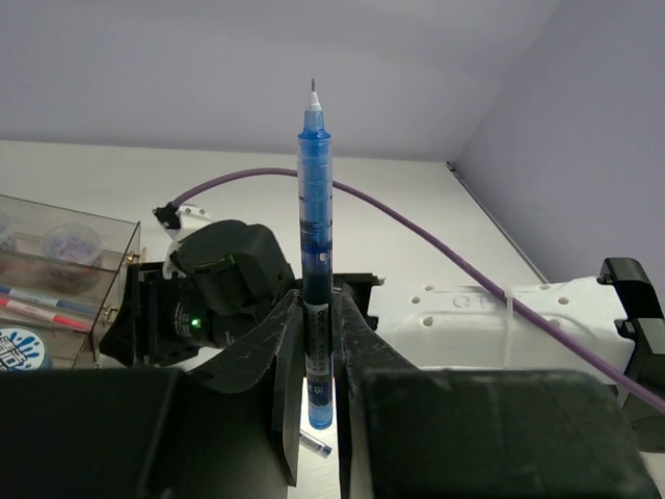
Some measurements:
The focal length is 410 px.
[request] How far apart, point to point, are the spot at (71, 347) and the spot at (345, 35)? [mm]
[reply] 627
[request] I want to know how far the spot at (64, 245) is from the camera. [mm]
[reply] 453
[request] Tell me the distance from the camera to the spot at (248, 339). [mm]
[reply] 97
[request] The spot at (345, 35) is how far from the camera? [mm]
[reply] 702
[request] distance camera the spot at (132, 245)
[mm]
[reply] 479
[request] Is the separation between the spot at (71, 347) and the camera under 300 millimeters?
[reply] no
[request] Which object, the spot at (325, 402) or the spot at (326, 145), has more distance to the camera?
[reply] spot at (325, 402)
